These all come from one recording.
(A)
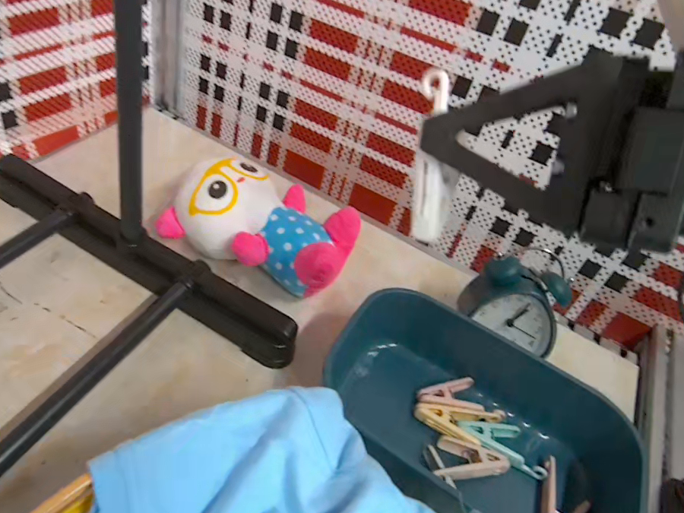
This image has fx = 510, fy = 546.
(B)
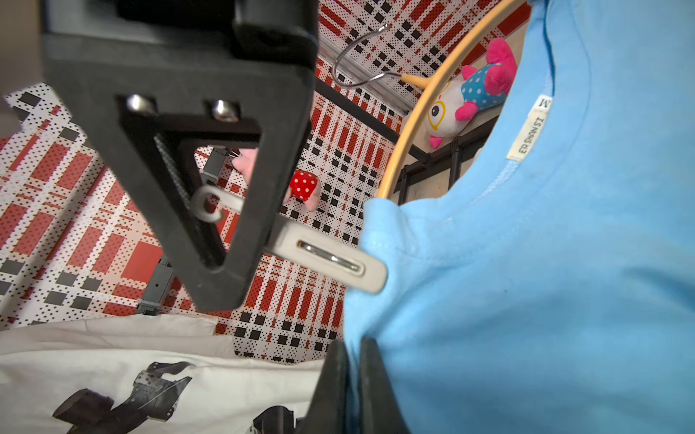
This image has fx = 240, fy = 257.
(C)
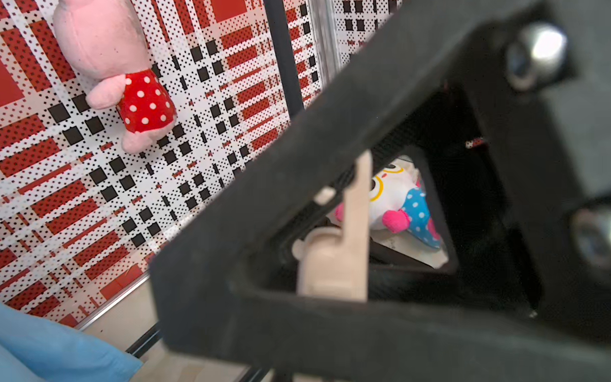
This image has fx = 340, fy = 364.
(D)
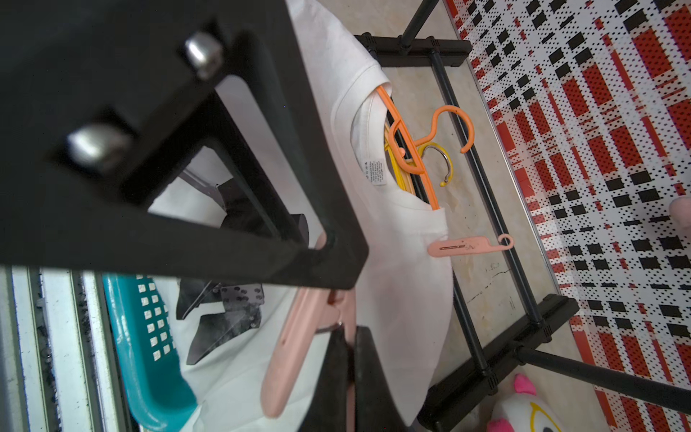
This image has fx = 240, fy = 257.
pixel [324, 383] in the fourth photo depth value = 68 millimetres
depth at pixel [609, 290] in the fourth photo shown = 487 millimetres
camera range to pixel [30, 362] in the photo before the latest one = 354 millimetres
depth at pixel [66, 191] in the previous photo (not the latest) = 523 millimetres
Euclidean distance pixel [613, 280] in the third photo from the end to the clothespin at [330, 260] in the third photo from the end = 105 millimetres
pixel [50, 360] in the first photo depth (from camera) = 410 millimetres
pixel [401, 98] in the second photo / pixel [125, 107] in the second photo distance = 890 millimetres
